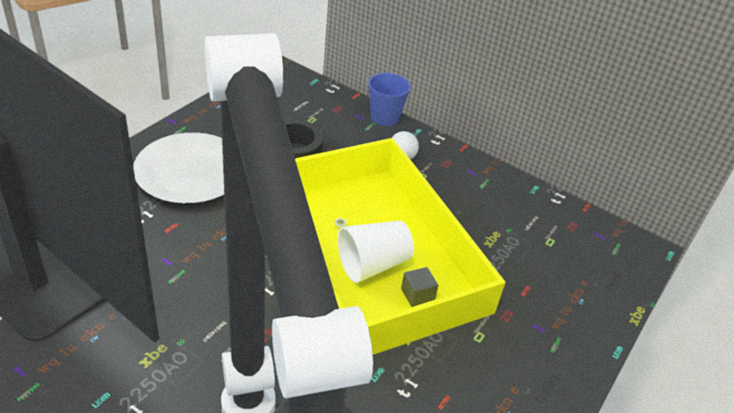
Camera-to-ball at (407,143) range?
1.39 meters

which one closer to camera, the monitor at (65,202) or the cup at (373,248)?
The monitor

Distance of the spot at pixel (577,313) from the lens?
1.18 meters

